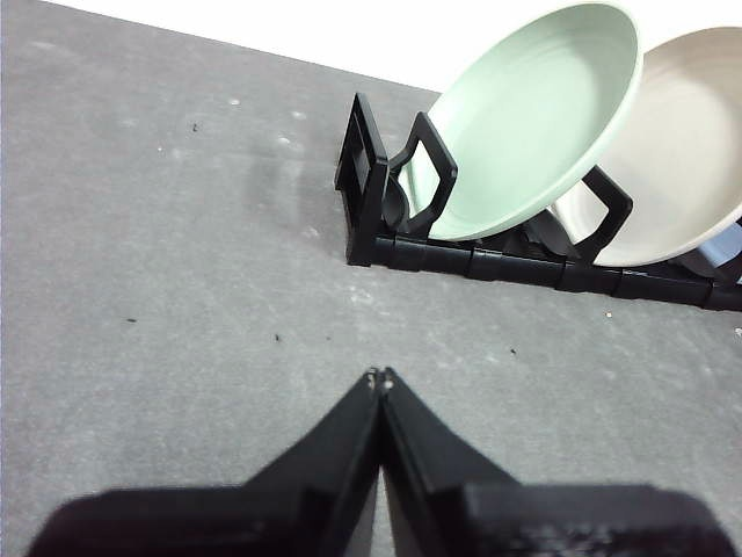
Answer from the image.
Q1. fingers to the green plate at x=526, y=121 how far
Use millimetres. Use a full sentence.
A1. From the end effector fingertips to the green plate at x=526, y=121 it is 316 millimetres.

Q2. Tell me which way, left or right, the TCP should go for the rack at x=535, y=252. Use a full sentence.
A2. Relative to the end effector, the rack at x=535, y=252 falls on the right.

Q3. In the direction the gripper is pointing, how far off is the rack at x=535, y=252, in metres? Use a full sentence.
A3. The remaining forward travel before the fingers are even with the rack at x=535, y=252 is 0.285 metres.

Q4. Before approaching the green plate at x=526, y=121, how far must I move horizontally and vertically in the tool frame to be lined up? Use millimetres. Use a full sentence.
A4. The sideways and vertical offset from the gripper's axis to the green plate at x=526, y=121 is 109 millimetres to the right and 44 millimetres up.

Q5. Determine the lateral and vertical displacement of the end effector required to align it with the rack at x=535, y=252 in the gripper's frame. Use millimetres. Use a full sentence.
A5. In the gripper frame, pointing the fingers straight at the rack at x=535, y=252 calls for a shift of 123 millimetres to the right and 55 millimetres down.

